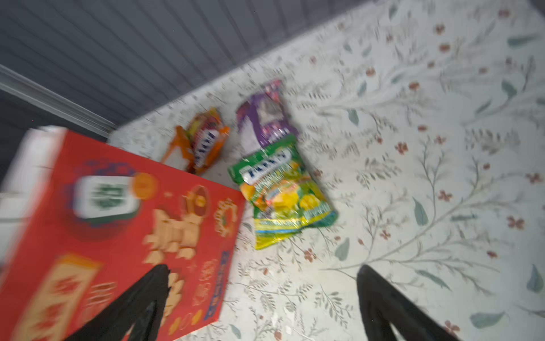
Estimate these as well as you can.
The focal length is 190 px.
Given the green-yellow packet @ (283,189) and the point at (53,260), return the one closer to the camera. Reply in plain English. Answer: Between the green-yellow packet @ (283,189) and the point at (53,260), the one that comes first in depth is the point at (53,260).
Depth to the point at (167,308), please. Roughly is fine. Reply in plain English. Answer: The point at (167,308) is at a depth of 24 cm.
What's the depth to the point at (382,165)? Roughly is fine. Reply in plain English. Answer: The z-distance from the camera to the point at (382,165) is 29 cm.
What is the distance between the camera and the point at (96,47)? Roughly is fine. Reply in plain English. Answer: Seen from the camera, the point at (96,47) lies at a depth of 51 cm.
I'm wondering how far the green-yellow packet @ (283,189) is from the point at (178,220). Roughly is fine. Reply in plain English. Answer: The vector from the point at (178,220) to the green-yellow packet @ (283,189) has a length of 16 cm.
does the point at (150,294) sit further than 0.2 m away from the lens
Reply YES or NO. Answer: NO
